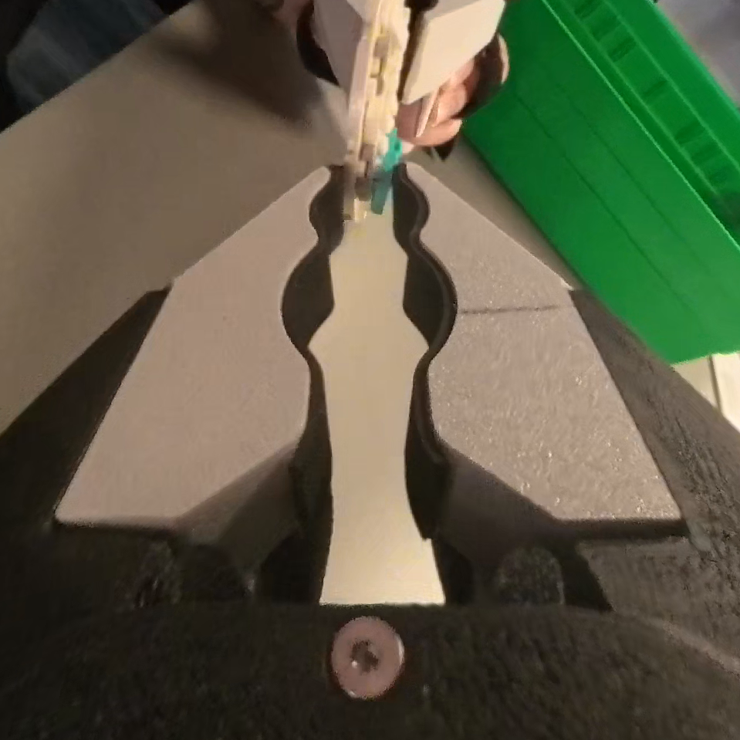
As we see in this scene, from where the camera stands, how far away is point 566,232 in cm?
40.7

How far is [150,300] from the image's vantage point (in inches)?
3.72

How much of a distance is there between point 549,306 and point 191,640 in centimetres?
6.2

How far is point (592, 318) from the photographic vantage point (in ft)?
0.298

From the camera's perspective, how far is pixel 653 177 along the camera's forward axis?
34.6cm

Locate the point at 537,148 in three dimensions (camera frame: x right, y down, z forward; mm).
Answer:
(108, -143, 376)

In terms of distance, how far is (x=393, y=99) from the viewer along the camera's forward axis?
0.447 feet

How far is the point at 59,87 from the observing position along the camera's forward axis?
3.282ft

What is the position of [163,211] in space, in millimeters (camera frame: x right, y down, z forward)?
(-86, -67, 251)

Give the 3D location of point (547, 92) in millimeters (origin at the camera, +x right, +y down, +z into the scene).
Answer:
(107, -168, 345)

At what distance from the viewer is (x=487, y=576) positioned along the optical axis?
0.082m

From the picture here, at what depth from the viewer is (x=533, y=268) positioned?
99 mm

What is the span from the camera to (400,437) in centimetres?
29.3

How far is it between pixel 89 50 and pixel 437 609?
4.246 feet
